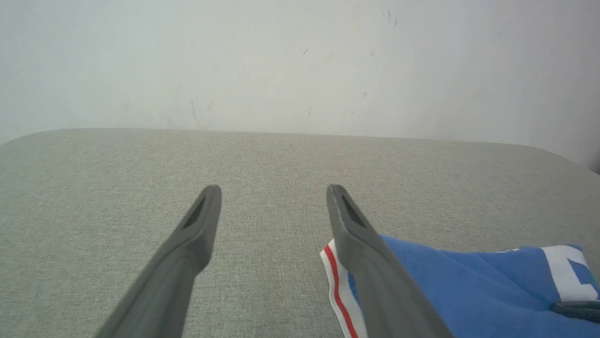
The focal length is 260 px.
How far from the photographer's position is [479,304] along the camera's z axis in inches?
7.31

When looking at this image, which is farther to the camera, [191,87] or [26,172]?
[191,87]

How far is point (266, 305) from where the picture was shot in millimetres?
192

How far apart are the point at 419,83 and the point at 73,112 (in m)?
0.768

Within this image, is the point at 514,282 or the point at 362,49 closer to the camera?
the point at 514,282

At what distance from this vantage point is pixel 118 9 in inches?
16.58

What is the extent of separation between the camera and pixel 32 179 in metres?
0.281

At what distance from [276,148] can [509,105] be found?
667 mm

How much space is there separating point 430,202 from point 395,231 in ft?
0.246

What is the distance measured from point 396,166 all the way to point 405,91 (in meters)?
0.322

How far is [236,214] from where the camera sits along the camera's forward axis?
10.19 inches

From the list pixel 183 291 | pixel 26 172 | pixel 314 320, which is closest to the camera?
pixel 183 291

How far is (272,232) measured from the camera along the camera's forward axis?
0.245 meters

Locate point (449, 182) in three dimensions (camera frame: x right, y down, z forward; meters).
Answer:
(0.193, 0.017, 0.351)

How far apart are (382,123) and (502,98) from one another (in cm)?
31.5

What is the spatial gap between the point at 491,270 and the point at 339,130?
18.64 inches

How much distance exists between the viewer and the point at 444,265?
205 mm

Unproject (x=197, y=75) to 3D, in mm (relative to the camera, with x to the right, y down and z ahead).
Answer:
(-210, -191, 514)

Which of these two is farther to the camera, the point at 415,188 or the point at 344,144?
the point at 344,144

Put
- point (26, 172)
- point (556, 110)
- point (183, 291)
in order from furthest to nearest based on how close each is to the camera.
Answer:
point (556, 110) → point (26, 172) → point (183, 291)

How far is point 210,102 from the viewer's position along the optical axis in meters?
0.552

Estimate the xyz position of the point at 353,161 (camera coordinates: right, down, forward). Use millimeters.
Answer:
(74, -11, 373)

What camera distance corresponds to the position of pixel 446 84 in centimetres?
62.4
